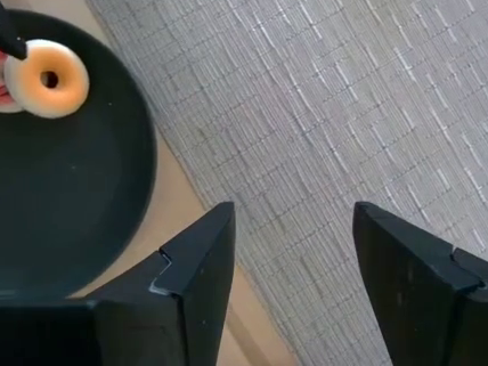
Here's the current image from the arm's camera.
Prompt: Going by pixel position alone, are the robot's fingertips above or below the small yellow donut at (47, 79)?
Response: Below

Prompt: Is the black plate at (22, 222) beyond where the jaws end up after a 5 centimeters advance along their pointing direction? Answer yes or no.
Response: Yes

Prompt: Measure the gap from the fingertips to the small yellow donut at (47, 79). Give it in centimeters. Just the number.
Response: 22.4

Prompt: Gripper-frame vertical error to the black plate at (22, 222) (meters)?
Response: 0.072 down

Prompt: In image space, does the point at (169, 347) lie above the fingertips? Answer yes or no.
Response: No

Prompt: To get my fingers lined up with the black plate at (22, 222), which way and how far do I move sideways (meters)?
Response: 0.178 left

